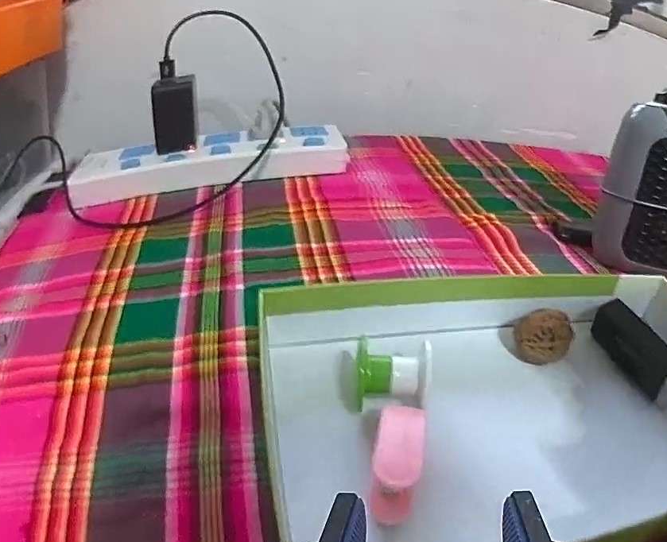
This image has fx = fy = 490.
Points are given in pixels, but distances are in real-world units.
Let me check the distance from the spot at [143, 323] to the spot at [213, 30].
=> 39.2 cm.
Would you say the spot at [79, 439] or the spot at [506, 217] is farther from the camera?
=> The spot at [506, 217].
Who's farther from the camera here, the spot at [659, 448] or the spot at [548, 265]?
=> The spot at [548, 265].
Depth estimate for the spot at [143, 323], please.
=> 26.2 cm.
What's the 3D distance the spot at [548, 265] to the spot at [659, 448]?
=> 16.1 cm.
What's the depth to the spot at [287, 221]?
=> 35.9 cm.
If I drew a straight line from the spot at [506, 217] to the spot at [79, 439], how long would it be?
=> 33.2 cm.
